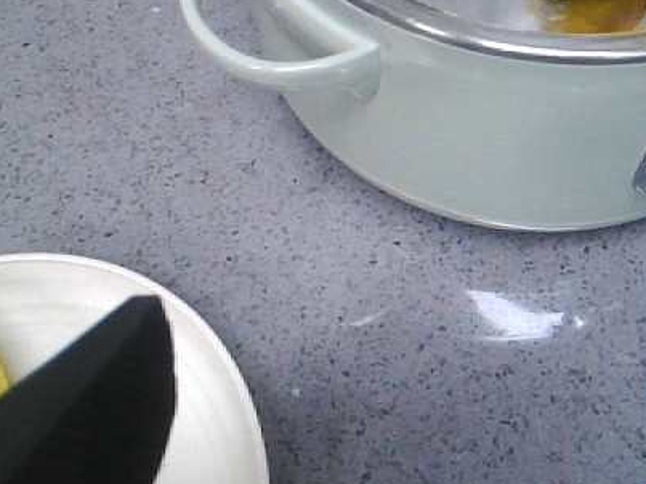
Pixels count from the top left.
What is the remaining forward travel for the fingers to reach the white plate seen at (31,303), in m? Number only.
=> 0.164
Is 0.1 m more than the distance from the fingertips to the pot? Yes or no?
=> No
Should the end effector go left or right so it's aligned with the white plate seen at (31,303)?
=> left
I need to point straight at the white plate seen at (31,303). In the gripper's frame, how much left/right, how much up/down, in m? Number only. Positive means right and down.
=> [-0.146, 0.101]
